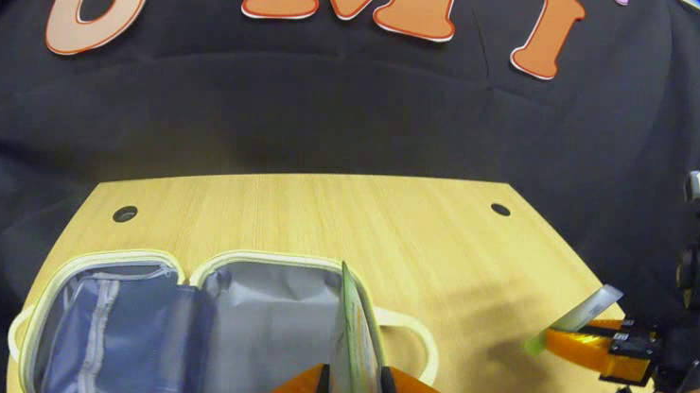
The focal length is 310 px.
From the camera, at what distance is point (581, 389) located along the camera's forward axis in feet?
0.866

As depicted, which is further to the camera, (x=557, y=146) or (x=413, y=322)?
(x=557, y=146)

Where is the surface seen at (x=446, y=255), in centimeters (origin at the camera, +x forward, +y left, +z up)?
(52.1, -17.7, -11.9)

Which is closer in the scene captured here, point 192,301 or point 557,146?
point 192,301

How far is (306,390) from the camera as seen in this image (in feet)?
0.346

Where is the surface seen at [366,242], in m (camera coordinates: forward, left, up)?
(0.524, -0.029, -0.091)

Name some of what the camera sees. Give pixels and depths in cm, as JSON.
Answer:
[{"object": "open suitcase", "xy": [177, 338], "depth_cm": 23.9}, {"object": "flat tube", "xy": [357, 356], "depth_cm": 11.1}, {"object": "wooden table", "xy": [415, 226], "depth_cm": 58.7}]

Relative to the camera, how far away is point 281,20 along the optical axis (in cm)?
44.8

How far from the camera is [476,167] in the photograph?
0.749 metres

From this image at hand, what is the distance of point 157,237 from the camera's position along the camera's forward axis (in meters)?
0.453

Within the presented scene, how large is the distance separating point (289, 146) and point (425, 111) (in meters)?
0.303

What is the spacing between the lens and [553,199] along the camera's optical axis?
2.845ft

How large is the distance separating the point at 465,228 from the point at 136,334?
2.039 ft

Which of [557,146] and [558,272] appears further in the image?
[557,146]

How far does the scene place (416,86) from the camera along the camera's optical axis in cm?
58.6

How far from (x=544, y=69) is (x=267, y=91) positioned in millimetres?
639

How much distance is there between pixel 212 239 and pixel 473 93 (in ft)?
2.072

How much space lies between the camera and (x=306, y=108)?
0.581 metres
